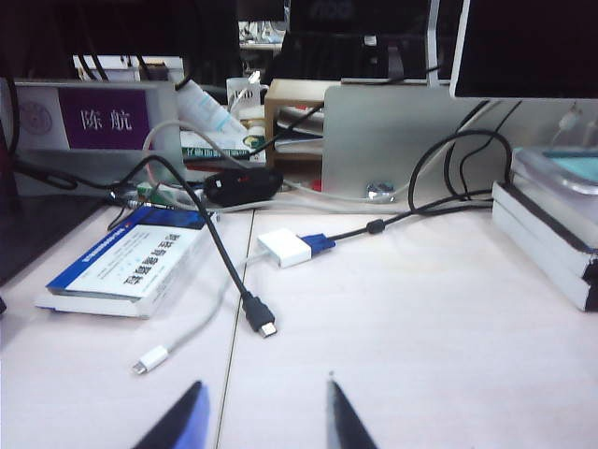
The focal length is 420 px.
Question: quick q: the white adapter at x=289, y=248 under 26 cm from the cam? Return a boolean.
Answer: False

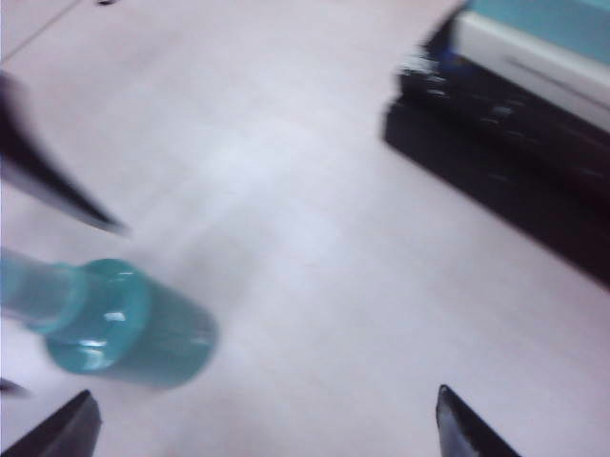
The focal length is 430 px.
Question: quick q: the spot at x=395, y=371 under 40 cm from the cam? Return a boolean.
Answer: True

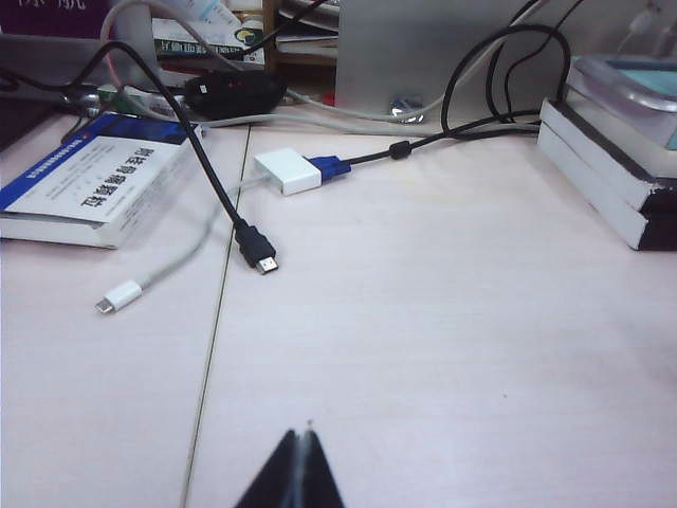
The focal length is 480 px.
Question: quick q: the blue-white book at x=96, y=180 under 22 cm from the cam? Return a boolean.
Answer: False

